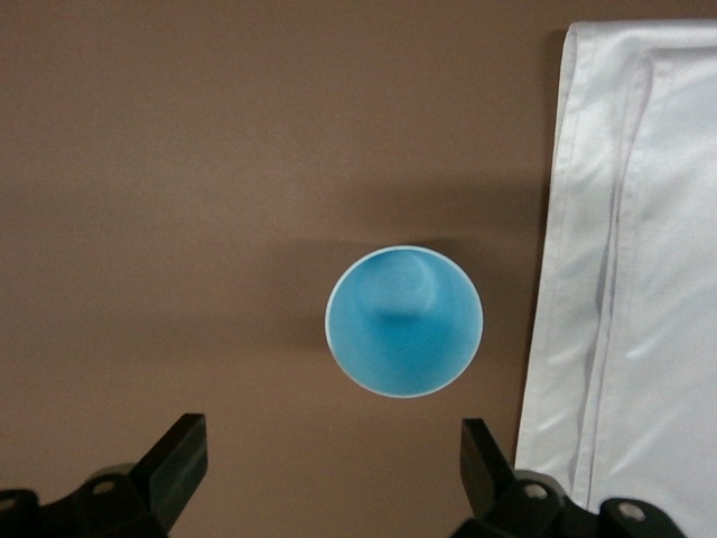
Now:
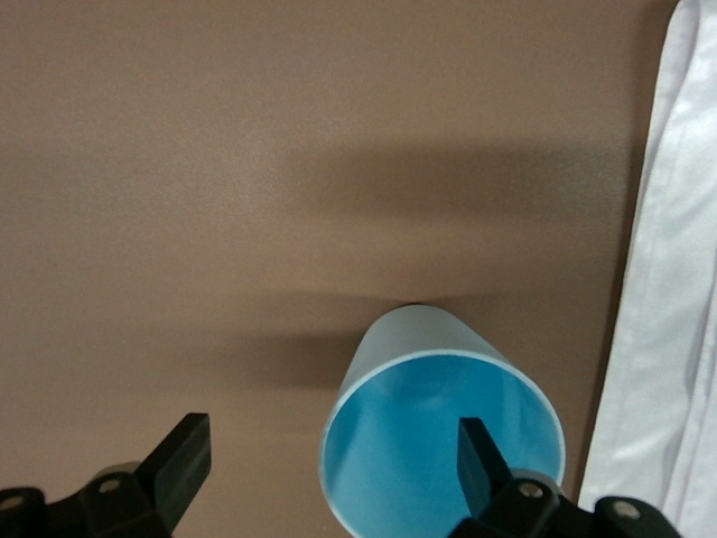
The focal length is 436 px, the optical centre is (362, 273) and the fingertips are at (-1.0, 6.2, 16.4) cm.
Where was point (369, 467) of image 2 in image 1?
[366, 355]
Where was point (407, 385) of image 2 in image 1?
[390, 309]
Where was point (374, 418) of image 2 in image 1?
[365, 330]
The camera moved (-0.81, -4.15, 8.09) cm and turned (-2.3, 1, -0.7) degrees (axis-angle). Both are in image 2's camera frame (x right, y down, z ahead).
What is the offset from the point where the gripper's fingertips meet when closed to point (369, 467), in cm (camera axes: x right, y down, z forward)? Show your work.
Match in image 1: (366, 355)
Lens distortion: small
Corrected for the turn = (366, 355) rotated by (2.3, -1, 0.7) degrees = (357, 337)
Disparity in y = 337 − 467 = -130 px
Pixels from centre = 337 − 273 = 64 px
Depth = (focal length × move down − pixels from centre × move ahead) ÷ disparity = (436 × (-4.15) − 64 × 8.09) ÷ (-130) = (-1809.4 − 517.76) ÷ (-130) = -2327.16 ÷ (-130) = 17.9 cm
Right of the camera = (x − centre x) × depth ÷ focal length = (369 − 362) × 17.9 ÷ 436 = 0.3 cm
Down from the camera = (y − centre y) × depth ÷ focal length = (467 − 273) × 17.9 ÷ 436 = 8.0 cm
From the fingertips = (right, down, depth) − fingertips = (0.3, 8.0, 17.9) − (-1.0, 6.2, 16.4) = (1.3, 1.8, 1.5) cm
Would closing now pinch that exact spot? no
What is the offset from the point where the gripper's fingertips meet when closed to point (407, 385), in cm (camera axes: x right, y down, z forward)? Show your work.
Match in image 1: (390, 309)
Lens distortion: small
Corrected for the turn = (390, 309) rotated by (2.3, -1, 0.7) degrees = (382, 292)
Disparity in y = 292 − 385 = -93 px
Pixels from centre = 292 − 273 = 19 px
Depth = (focal length × move down − pixels from centre × move ahead) ÷ disparity = (436 × (-4.15) − 19 × 8.09) ÷ (-93) = (-1809.4 − 153.71) ÷ (-93) = -1963.11 ÷ (-93) = 21.1 cm
Right of the camera = (x − centre x) × depth ÷ focal length = (407 − 362) × 21.1 ÷ 436 = 2.2 cm
Down from the camera = (y − centre y) × depth ÷ focal length = (385 − 273) × 21.1 ÷ 436 = 5.4 cm
From the fingertips = (right, down, depth) − fingertips = (2.2, 5.4, 21.1) − (-1.0, 6.2, 16.4) = (3.2, -0.8, 4.7) cm
Would closing now pinch that exact spot? no
